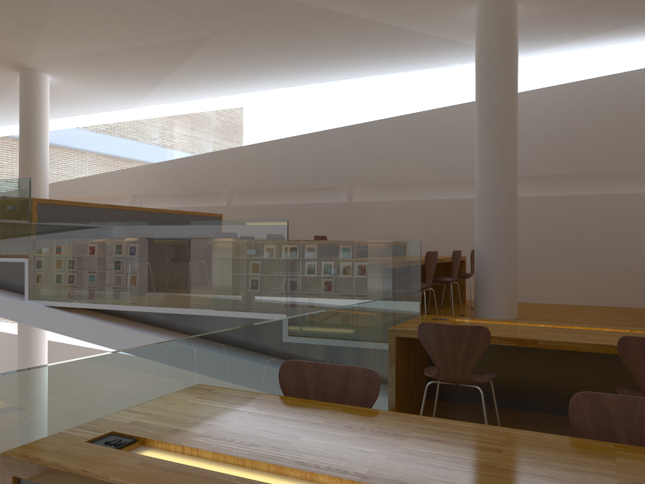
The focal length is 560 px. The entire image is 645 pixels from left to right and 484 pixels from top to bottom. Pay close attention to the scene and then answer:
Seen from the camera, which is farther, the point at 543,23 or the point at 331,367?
the point at 543,23

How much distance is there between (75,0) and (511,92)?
492 cm

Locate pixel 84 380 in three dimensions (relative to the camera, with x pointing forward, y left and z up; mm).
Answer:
(1673, 712, -414)

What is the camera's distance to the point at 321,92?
28.6 ft

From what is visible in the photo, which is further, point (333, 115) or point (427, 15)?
point (333, 115)

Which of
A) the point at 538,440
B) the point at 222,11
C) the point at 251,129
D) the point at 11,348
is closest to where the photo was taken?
the point at 538,440

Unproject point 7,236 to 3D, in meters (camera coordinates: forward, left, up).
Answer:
(5.67, 3.20, 0.06)

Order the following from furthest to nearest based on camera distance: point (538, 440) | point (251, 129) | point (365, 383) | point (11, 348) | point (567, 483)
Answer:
1. point (11, 348)
2. point (251, 129)
3. point (365, 383)
4. point (538, 440)
5. point (567, 483)

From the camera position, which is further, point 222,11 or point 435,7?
point 222,11

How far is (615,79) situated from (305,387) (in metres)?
6.56

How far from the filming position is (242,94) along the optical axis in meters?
9.29

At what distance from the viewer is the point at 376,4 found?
19.8 ft

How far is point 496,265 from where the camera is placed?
5606mm

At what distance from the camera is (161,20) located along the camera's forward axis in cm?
673

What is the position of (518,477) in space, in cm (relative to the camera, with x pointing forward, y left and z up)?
(123, -43, -52)

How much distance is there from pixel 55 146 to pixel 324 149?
20.2ft

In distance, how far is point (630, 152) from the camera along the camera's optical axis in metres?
6.76

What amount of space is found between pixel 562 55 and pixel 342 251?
15.7 ft

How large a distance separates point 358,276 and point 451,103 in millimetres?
4437

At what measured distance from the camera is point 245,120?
30.6 feet

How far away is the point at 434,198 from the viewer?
8.04m

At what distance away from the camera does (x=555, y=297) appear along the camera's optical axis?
7116 millimetres

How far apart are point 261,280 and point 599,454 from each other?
3469mm
